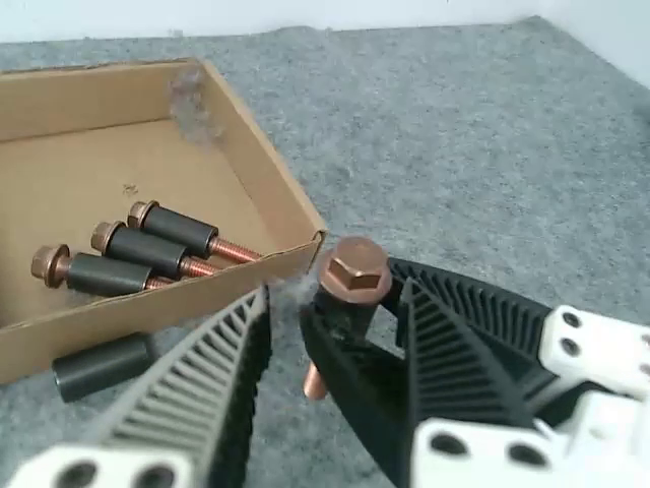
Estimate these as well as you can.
3D distance between the upright bolt at (x=352, y=269) and the spot at pixel (x=526, y=122) (centimeters) = 34
point-to-point distance the spot at pixel (x=71, y=86)–the spot at pixel (x=407, y=103) (centimeters) = 25
camera depth of the spot at pixel (x=442, y=230) (centimeters) = 28
depth gap the spot at pixel (x=454, y=229) vs the upright bolt at (x=352, y=269) (centimeters) = 17
